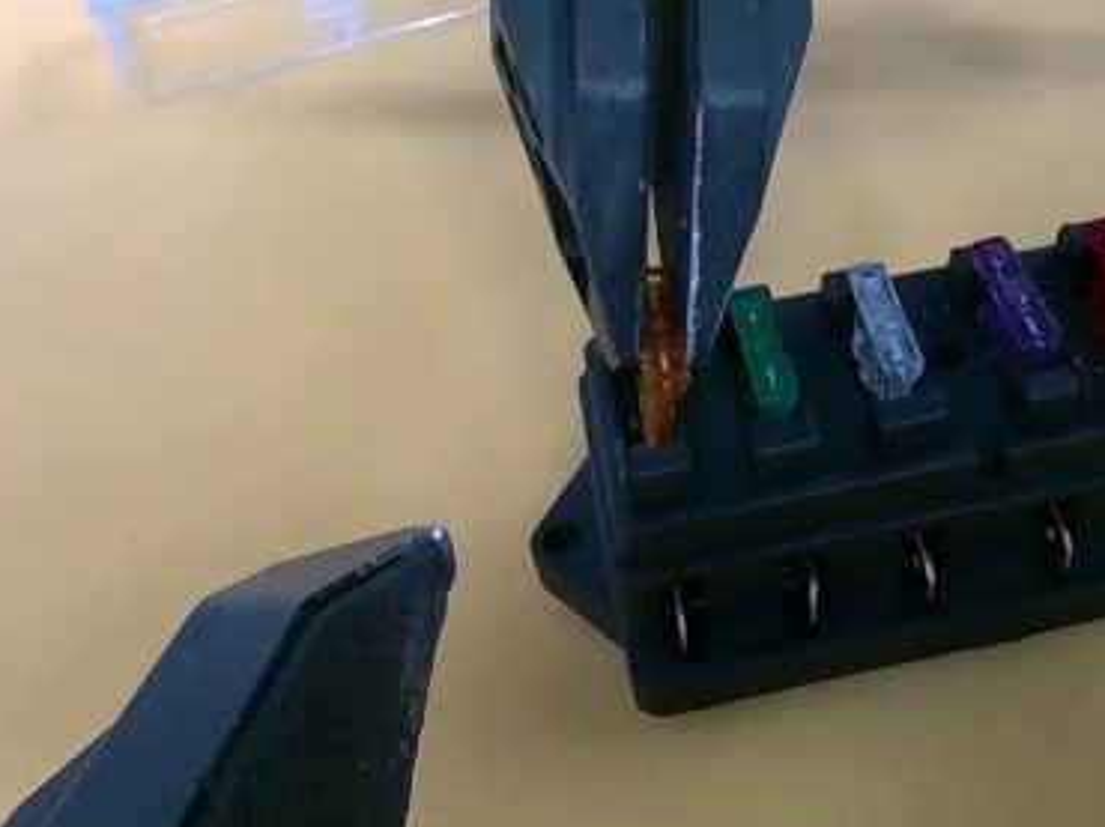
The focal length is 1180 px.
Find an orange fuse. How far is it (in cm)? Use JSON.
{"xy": [664, 353], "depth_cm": 14.0}
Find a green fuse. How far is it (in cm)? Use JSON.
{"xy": [751, 309], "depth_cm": 15.0}
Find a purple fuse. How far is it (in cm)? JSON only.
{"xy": [1016, 320], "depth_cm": 14.7}
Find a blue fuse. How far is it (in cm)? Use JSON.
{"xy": [891, 359], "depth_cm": 14.6}
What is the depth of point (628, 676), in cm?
15.8
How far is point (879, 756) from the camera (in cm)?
14.7
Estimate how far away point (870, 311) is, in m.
0.149
